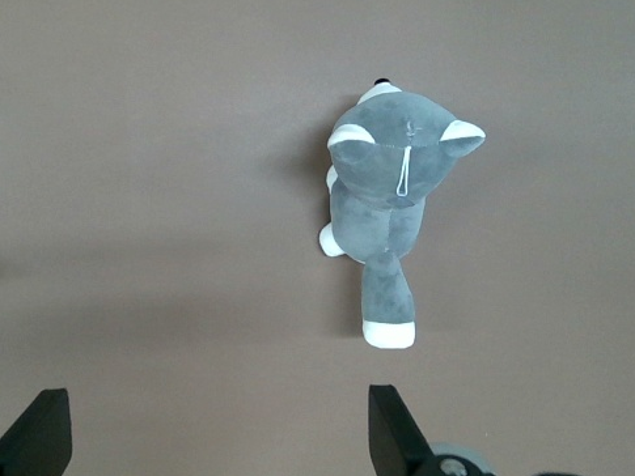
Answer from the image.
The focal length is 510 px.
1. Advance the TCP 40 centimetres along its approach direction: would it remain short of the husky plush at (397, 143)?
No
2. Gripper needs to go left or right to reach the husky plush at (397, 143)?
Right
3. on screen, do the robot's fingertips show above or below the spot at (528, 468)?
Above
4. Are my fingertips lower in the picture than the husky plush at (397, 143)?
Yes
